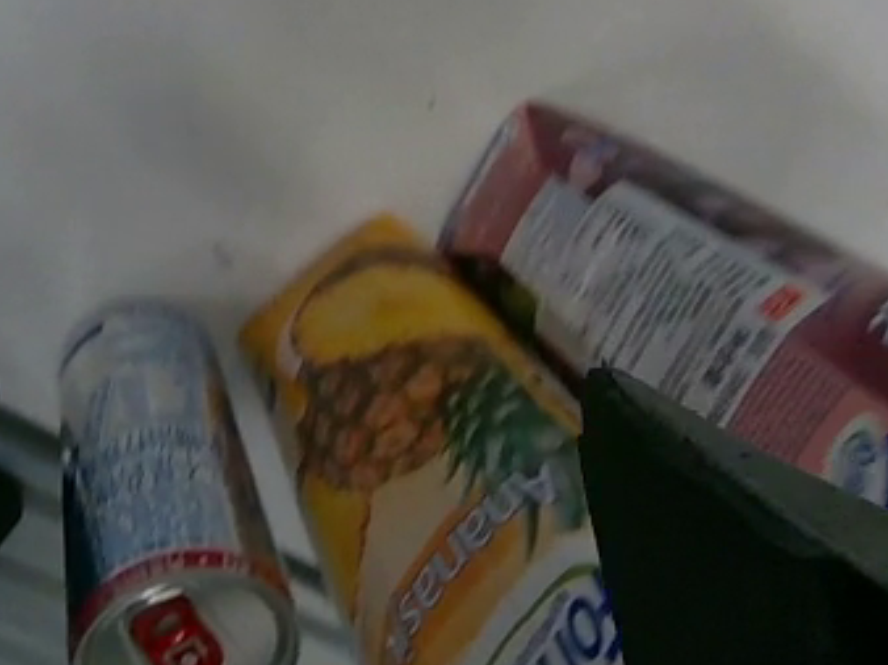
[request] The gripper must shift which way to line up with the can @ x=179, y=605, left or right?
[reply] The answer is left.
